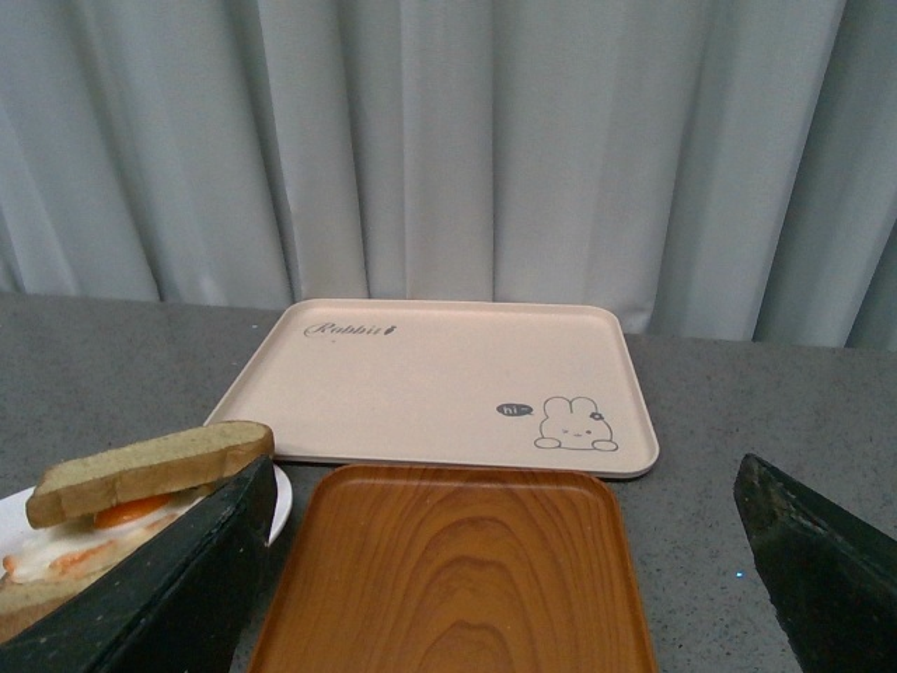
Before the grasp: does the line-drawn rabbit at pixel <572, 424> fit within a 8.9 cm grip aperture? -> yes
